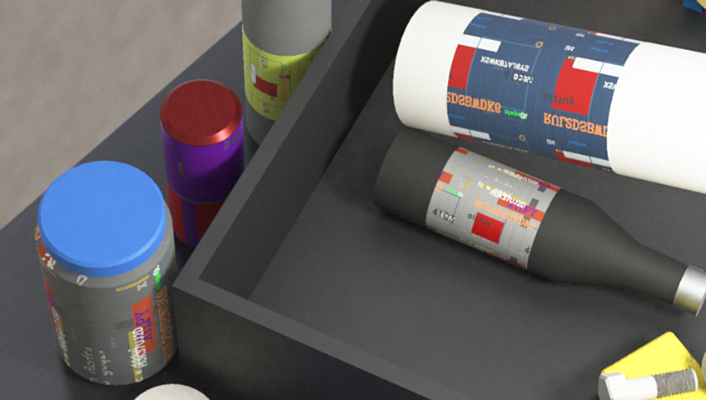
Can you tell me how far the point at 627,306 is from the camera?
144.4cm

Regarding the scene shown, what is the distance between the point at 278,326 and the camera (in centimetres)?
129.6

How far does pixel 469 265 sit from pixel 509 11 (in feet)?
0.738

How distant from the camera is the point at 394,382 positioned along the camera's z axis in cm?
127.6

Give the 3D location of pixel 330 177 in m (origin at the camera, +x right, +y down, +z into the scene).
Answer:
(-0.016, -0.016, 1.497)

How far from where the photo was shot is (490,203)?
1420mm

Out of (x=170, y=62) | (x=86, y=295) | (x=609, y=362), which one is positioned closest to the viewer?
(x=86, y=295)

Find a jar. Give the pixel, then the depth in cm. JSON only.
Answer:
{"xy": [109, 272], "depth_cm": 128.9}

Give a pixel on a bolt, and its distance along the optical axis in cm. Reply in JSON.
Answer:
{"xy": [646, 385], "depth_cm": 135.3}

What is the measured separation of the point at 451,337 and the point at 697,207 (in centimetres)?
20.5

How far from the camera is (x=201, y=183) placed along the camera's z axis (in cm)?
139.2

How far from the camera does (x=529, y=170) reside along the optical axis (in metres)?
1.503

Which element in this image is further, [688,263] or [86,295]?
[688,263]

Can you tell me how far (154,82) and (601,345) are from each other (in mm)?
823

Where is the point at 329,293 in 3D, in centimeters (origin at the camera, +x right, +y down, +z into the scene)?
(-1.6, 6.4, 144.5)

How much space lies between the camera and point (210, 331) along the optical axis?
1335 mm

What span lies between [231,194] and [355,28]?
0.515 feet

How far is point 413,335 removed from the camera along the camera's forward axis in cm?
142.8

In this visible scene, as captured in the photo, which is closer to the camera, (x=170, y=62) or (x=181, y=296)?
(x=181, y=296)
